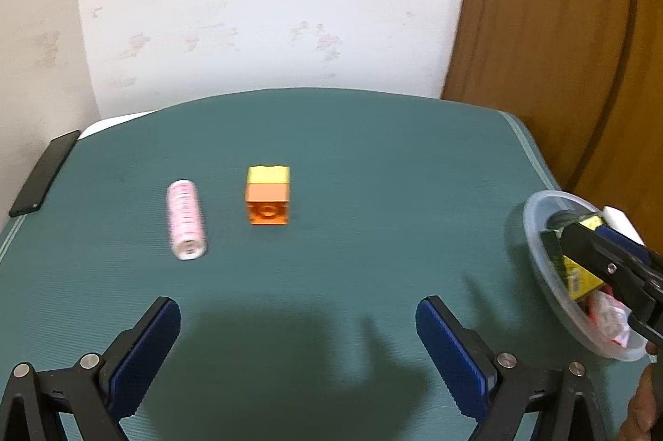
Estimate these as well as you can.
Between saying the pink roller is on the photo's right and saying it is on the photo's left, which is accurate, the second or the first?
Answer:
the second
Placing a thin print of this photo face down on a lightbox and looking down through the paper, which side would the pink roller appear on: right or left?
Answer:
right
